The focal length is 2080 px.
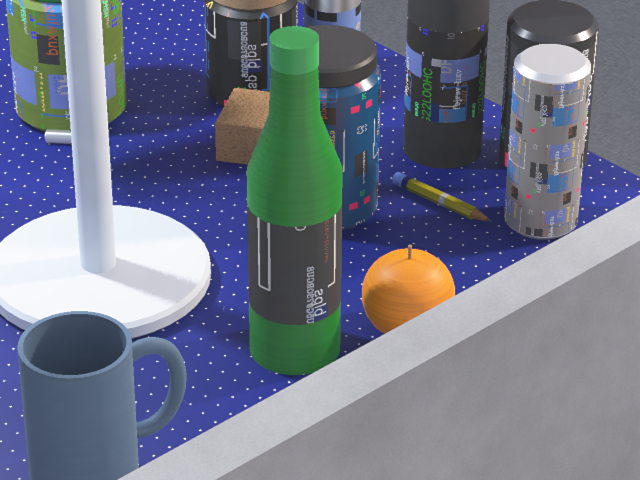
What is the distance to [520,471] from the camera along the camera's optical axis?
0.756 m

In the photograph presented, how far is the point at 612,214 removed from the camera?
76.0 cm

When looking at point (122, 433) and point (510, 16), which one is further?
point (510, 16)

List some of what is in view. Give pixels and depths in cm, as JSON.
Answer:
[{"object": "bottle", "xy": [294, 218], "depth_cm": 128.3}, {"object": "can", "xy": [546, 140], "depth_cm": 143.4}]

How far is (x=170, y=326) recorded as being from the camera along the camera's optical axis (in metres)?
1.394

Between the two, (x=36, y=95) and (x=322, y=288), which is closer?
(x=322, y=288)

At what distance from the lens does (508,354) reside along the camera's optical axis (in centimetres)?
71.8

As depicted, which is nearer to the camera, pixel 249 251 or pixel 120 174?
pixel 249 251

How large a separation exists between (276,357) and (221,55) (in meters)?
0.344

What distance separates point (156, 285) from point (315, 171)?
7.42 inches

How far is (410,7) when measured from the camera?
1512 millimetres

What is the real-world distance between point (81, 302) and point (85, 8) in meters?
0.205

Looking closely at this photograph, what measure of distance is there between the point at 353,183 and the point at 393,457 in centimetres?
77.9

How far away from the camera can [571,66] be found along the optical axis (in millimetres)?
1420

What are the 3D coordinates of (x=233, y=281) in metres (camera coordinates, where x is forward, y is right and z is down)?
(1.439, -0.060, 0.029)

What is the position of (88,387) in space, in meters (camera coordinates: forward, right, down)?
(1.183, -0.132, 0.084)

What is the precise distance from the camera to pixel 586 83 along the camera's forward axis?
4.669 feet

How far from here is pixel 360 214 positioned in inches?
58.50
